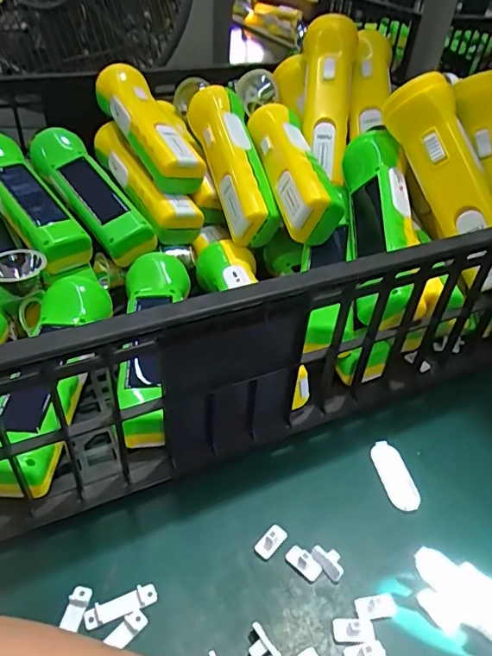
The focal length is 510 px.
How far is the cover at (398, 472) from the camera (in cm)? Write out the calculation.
Edges: (376, 441), (412, 512)
Real size: about 5.2 cm
Size in the image = sqrt((412 - 376)^2 + (512 - 441)^2) = 80 px
Distance from the camera = focal length * real size / size in the image = 510 * 5.2 / 80 = 33.1 cm
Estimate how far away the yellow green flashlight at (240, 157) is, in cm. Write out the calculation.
Edges: (205, 86), (260, 247)
Real size: about 15.6 cm
Size in the image = sqrt((260 - 205)^2 + (247 - 86)^2) = 170 px
Distance from the camera = focal length * real size / size in the image = 510 * 15.6 / 170 = 46.8 cm
